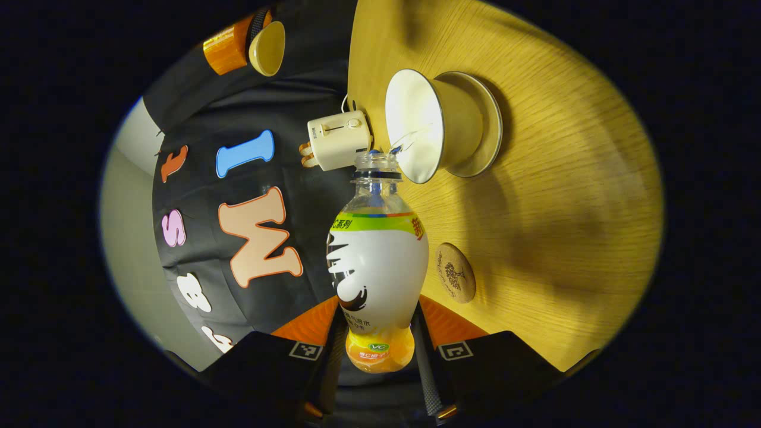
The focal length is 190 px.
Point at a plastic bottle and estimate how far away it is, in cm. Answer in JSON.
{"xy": [376, 236], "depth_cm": 8.9}
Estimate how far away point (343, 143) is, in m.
0.443
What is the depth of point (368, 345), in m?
0.101
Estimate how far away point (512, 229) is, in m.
0.125
